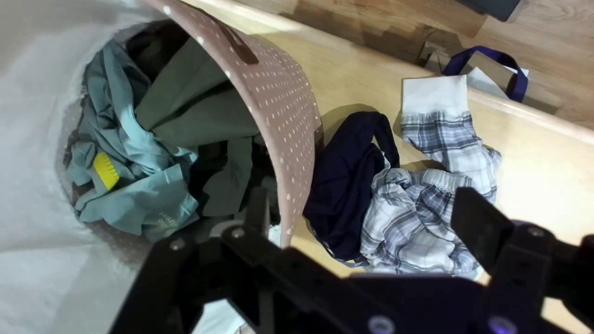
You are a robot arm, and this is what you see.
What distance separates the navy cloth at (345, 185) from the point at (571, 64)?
92.5 cm
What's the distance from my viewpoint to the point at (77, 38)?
37.5 cm
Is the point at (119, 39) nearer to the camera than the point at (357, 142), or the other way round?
the point at (119, 39)
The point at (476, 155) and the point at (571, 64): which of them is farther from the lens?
the point at (571, 64)
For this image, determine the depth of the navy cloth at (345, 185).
61.8 cm
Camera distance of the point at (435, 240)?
64.0 cm
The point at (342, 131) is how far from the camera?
63.8 cm
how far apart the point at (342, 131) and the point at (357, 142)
3.5 cm
